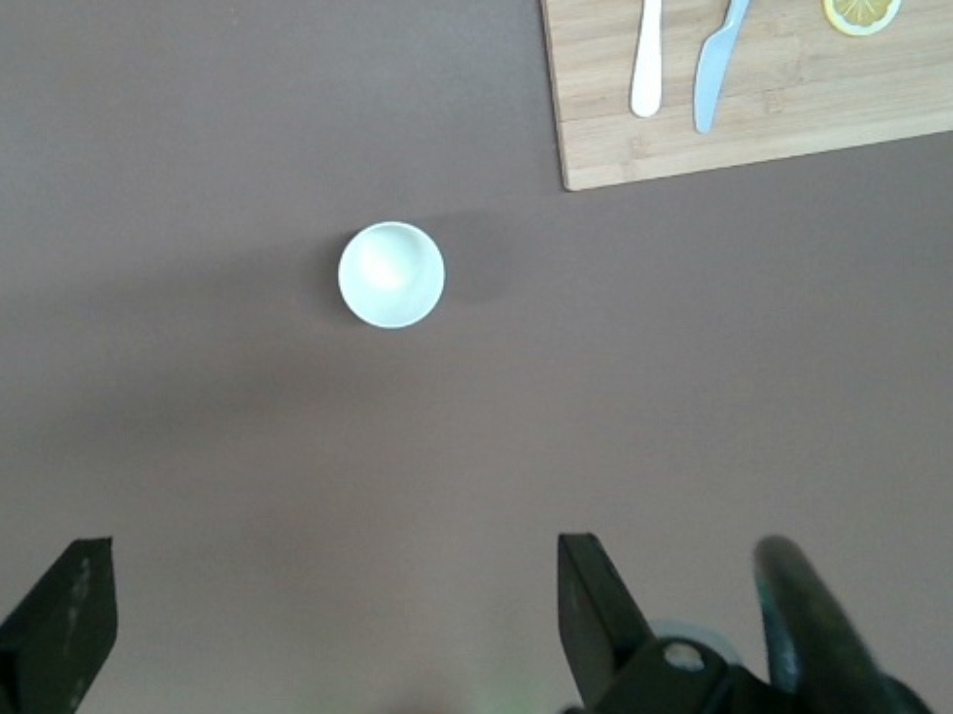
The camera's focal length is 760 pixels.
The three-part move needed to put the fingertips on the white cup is 0.8 inches right, 0.4 inches up and 17.4 inches forward.
